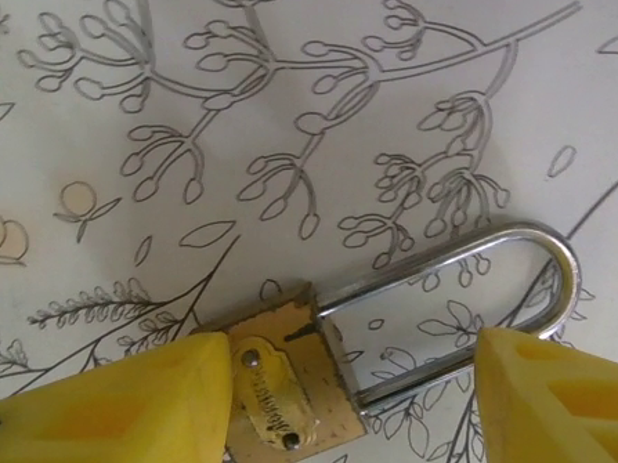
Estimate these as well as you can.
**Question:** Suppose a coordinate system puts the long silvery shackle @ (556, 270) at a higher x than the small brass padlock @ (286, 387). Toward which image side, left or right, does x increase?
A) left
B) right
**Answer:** B) right

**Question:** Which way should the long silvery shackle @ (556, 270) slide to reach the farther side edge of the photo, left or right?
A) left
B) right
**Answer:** A) left

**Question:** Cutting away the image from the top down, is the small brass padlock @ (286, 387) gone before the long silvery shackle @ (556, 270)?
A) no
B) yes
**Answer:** A) no

